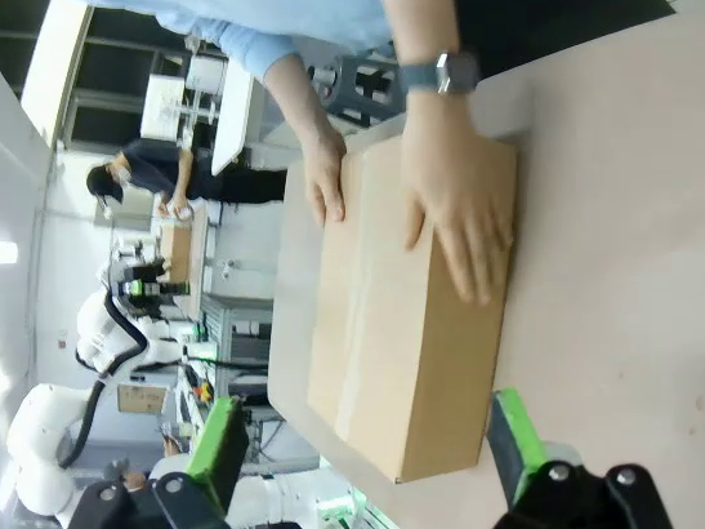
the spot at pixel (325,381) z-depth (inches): 23.3
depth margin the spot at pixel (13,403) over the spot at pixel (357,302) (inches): 129.0
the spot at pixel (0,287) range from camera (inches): 136.6
